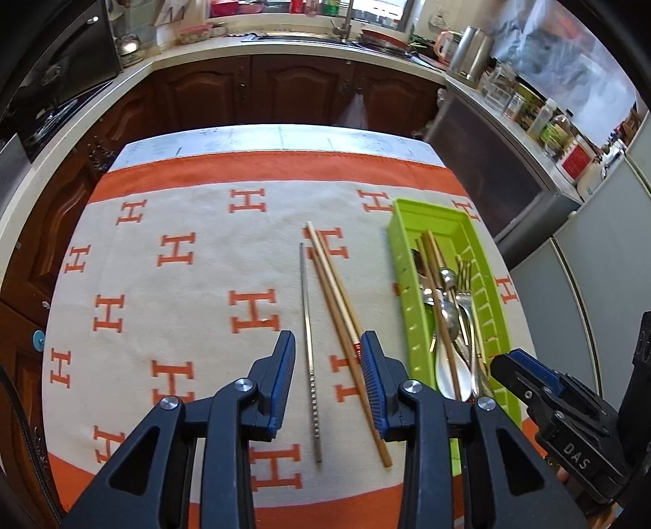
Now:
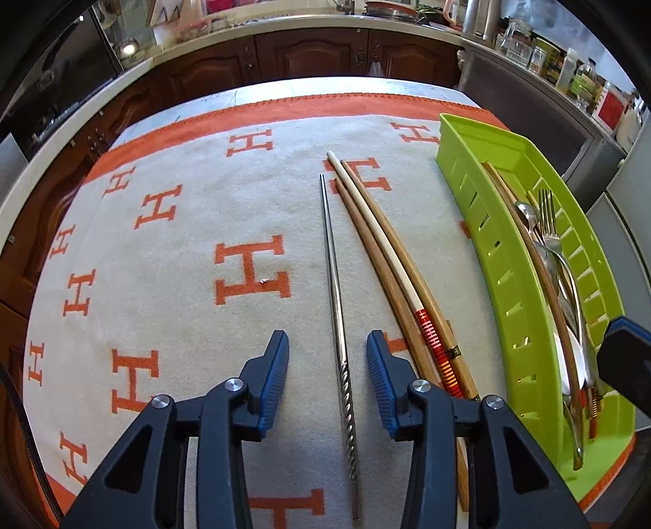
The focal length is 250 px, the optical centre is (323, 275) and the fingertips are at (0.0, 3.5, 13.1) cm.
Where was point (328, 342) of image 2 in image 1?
[302, 359]
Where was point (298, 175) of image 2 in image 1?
[284, 240]
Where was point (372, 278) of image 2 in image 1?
[329, 322]
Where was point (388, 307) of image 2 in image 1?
[338, 340]
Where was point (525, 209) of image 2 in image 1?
[446, 274]
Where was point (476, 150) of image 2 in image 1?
[419, 223]
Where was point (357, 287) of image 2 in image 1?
[320, 326]
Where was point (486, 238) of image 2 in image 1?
[407, 299]
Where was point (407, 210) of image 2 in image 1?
[357, 275]
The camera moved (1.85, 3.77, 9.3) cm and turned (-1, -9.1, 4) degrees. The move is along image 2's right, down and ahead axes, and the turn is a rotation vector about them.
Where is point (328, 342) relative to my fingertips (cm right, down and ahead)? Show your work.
In image 1: (302, 359)
Lens distortion: too large to triangulate
Depth ≈ 12.8 cm
Right of the camera = (x - centre x) · depth / focal length = (328 - 323) · 12.8 / 250 = 0.3 cm
Down from the camera = (y - centre y) · depth / focal length = (342 - 275) · 12.8 / 250 = 3.4 cm
Offset = (right, down, depth) - fingertips = (0.3, 3.4, 12.8) - (0.0, 3.5, 13.1) = (0.3, -0.1, -0.3) cm
Is that point where the fingertips would close? yes
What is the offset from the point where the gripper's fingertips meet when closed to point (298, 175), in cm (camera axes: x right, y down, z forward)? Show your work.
In image 1: (284, 240)
Lens distortion: too large to triangulate
Depth ≈ 18.9 cm
Right of the camera ≈ -2.1 cm
Down from the camera ≈ -8.0 cm
Offset = (right, down, depth) - fingertips = (-2.1, -8.0, 18.9) - (0.0, 3.5, 13.1) = (-2.1, -11.5, 5.8) cm
Is that point where the fingertips would close? no
